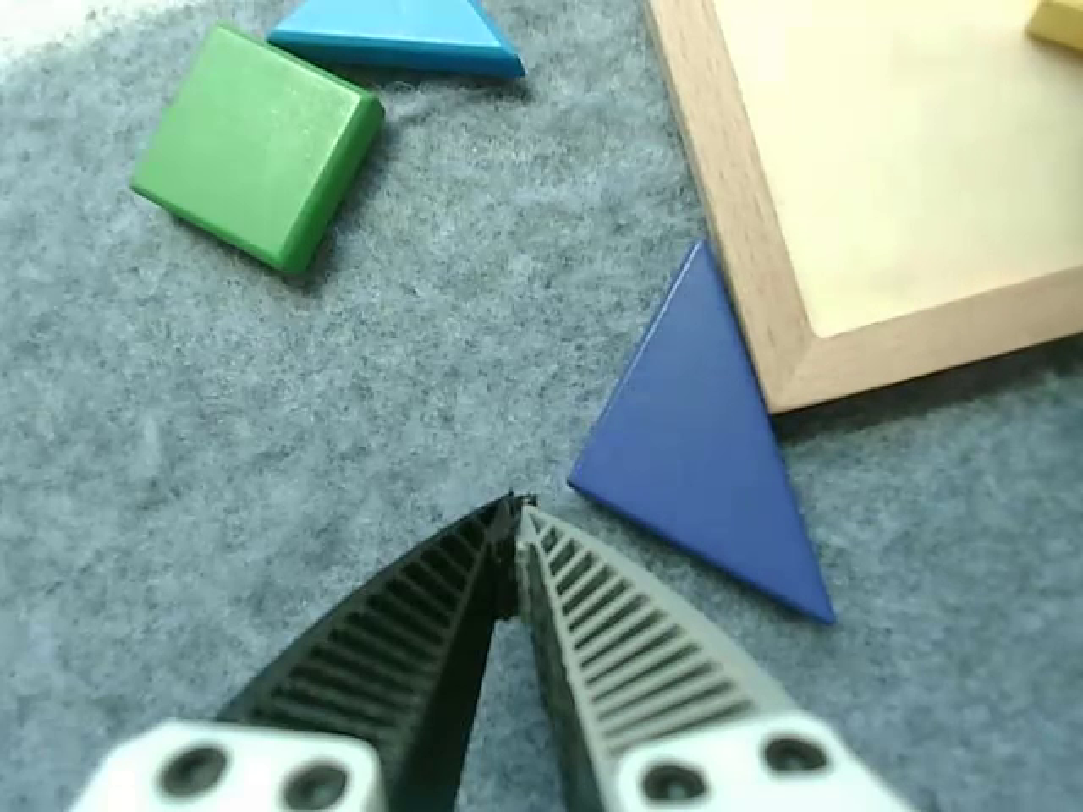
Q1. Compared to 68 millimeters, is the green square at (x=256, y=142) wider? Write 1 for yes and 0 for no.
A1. 0

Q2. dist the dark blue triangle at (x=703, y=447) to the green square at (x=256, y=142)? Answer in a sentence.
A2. Between the dark blue triangle at (x=703, y=447) and the green square at (x=256, y=142), the distance is 94 millimeters.

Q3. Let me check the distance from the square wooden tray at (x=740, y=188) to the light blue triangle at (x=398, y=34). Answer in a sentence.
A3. The actual distance between the square wooden tray at (x=740, y=188) and the light blue triangle at (x=398, y=34) is close to 66 millimeters.

